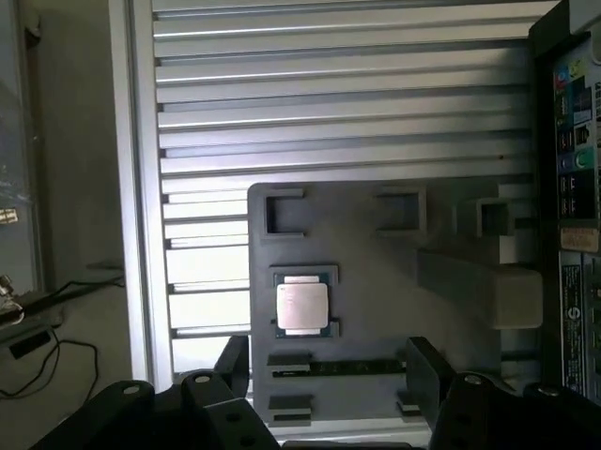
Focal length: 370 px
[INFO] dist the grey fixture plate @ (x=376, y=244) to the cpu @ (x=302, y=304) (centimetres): 7.9
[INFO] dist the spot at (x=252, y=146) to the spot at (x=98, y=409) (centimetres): 25.8
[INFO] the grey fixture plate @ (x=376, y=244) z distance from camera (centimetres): 31.0
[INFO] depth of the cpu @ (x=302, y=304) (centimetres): 29.5
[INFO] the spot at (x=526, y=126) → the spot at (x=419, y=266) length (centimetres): 15.4
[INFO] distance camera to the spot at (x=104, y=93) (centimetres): 110.9
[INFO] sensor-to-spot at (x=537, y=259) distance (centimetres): 31.5
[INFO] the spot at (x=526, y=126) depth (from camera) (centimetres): 31.5
